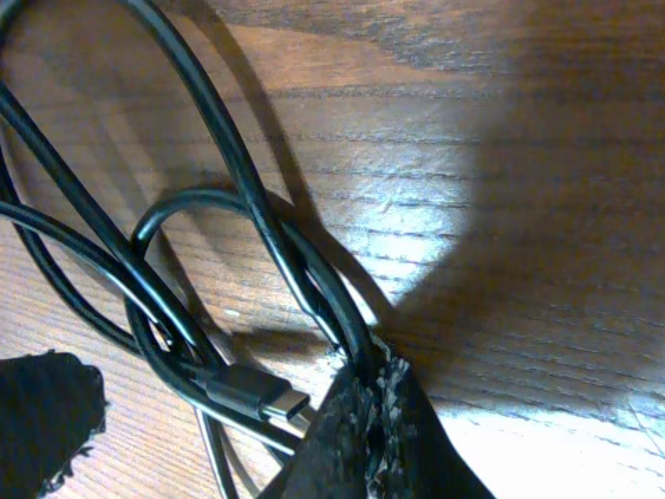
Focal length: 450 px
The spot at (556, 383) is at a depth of 79 millimeters.
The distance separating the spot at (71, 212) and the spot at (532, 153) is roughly 127 millimeters.
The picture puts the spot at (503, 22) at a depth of 64 millimeters.
